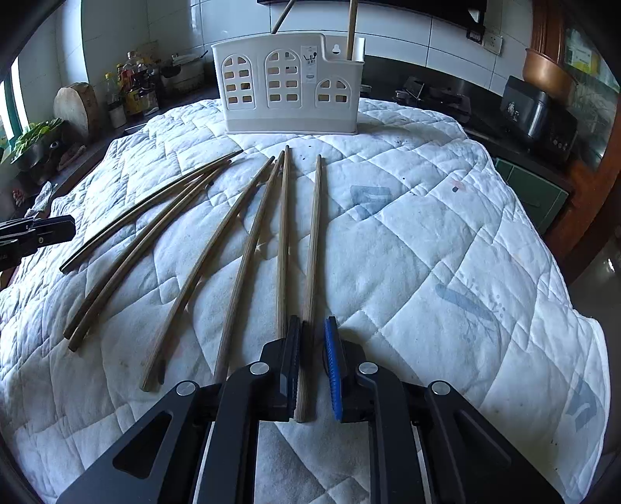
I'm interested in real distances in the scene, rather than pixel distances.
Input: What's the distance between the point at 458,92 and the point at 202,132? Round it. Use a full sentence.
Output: The distance of the point at 458,92 from the point at 202,132 is about 104 cm.
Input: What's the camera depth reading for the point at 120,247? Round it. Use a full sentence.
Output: The point at 120,247 is at a depth of 16 cm.
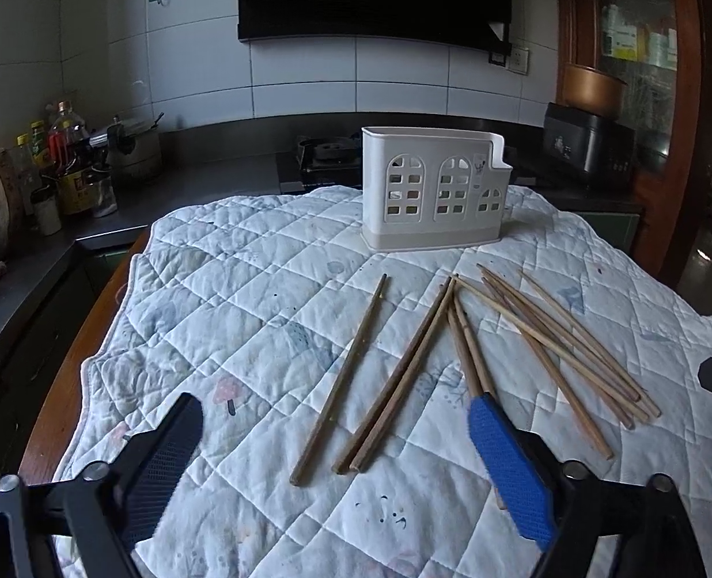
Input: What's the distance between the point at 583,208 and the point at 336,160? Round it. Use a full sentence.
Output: The distance of the point at 583,208 from the point at 336,160 is about 67 cm.
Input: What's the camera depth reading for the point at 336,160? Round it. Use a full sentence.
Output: The point at 336,160 is at a depth of 84 cm.
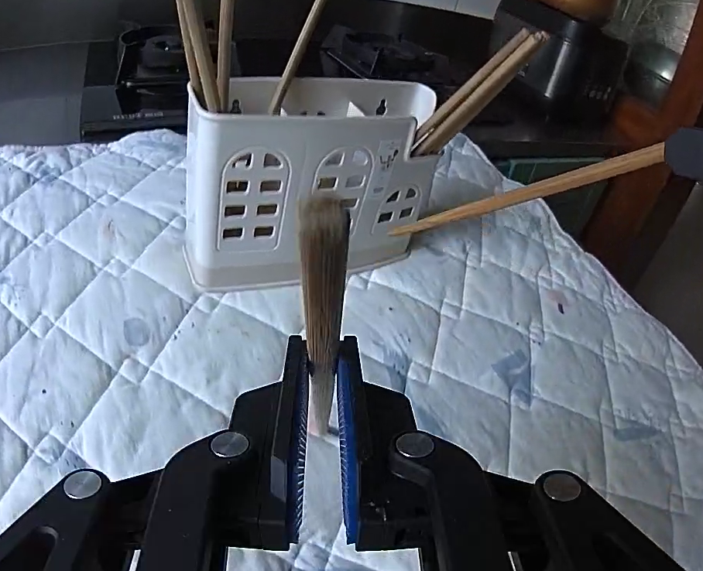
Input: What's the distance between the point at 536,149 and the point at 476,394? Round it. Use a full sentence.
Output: The distance of the point at 536,149 from the point at 476,394 is about 65 cm.
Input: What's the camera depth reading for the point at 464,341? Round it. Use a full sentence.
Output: The point at 464,341 is at a depth of 37 cm.
